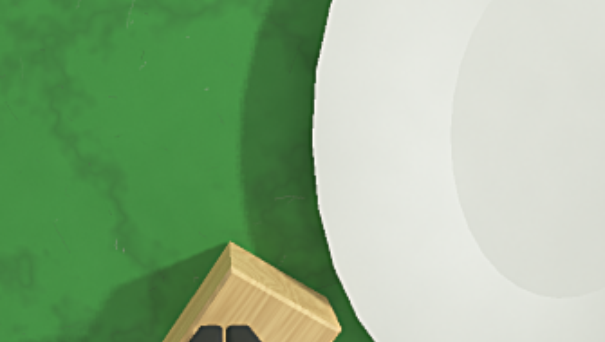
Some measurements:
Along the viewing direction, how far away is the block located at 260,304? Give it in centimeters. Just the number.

15.0

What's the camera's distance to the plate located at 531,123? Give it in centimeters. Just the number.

18.1

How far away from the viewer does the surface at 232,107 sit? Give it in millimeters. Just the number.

167

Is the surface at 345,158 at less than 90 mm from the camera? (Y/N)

N.

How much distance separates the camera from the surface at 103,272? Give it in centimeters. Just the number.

16.9

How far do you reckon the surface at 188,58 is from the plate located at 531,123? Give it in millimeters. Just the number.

130

